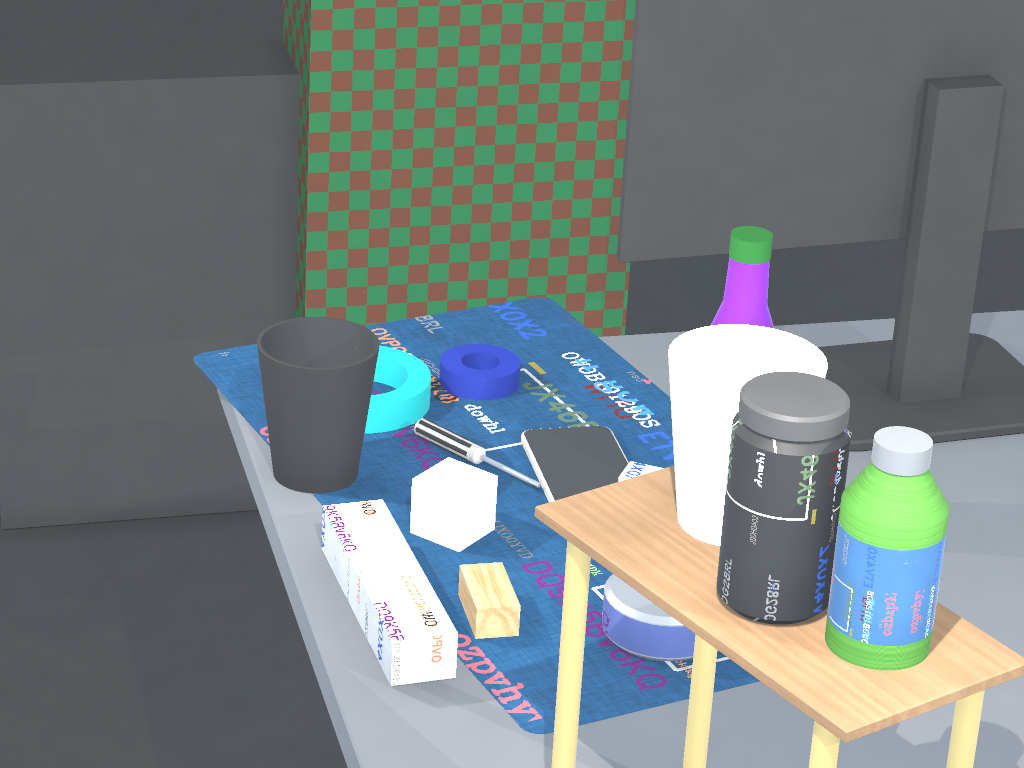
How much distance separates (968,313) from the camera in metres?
2.187

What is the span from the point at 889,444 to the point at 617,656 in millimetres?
511

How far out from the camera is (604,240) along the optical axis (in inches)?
136.40

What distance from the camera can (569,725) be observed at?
5.244 ft

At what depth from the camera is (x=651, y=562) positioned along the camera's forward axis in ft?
4.941

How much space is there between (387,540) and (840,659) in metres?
0.549

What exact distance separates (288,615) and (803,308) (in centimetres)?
123.2

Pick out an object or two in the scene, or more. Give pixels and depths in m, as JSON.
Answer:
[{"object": "block", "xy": [489, 600], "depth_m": 1.866}, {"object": "cube", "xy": [453, 504], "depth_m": 1.958}]

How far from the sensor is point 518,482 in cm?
207.2

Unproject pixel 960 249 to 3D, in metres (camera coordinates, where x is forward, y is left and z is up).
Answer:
(2.157, -0.356, 0.107)

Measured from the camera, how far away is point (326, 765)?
3072mm

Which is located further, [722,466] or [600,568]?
[600,568]

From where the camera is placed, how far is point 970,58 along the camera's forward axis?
2114mm

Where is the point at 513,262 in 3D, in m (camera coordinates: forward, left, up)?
(3.446, -0.002, 0.154)

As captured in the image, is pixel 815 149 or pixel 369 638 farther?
pixel 815 149

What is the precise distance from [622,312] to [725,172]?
1430mm

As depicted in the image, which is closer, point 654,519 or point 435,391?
point 654,519

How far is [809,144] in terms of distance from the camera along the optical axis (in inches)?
82.76
